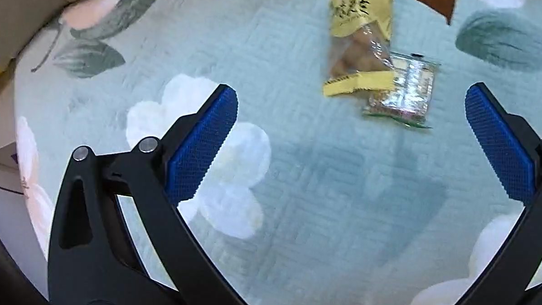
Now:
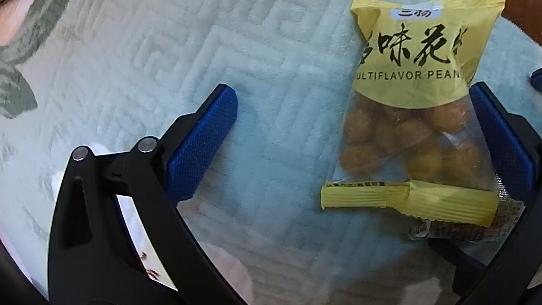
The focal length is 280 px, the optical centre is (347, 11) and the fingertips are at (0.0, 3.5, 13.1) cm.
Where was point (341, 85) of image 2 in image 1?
[325, 33]
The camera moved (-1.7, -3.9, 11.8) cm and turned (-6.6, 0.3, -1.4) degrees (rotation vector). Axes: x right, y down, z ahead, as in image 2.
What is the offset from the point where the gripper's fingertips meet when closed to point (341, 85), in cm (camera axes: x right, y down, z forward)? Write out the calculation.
Same point in image 1: (325, 33)
Lens distortion: small
With the camera's turn undone = (325, 33) rotated by (6.6, -0.3, 1.4) degrees = (323, 0)
Parallax in y = 0 - 85 = -85 px
Pixels from centre = 0 - 11 = -11 px
Depth = (focal length * move down - pixels from centre * move ahead) / parallax = (280 * (-3.9) - (-11) * 11.8) / (-85) = (-1092 - (-129.8)) / (-85) = -962.2 / (-85) = 11.3 cm
Right of the camera = (x - centre x) * depth / focal length = (341 - 347) * 11.3 / 280 = -0.2 cm
Down from the camera = (y - centre y) * depth / focal length = (85 - 11) * 11.3 / 280 = 3.0 cm
Offset = (right, down, depth) - fingertips = (-0.2, 3.0, 11.3) - (0.0, 3.5, 13.1) = (-0.2, -0.5, -1.8) cm
Would the fingertips close on that exact spot? yes
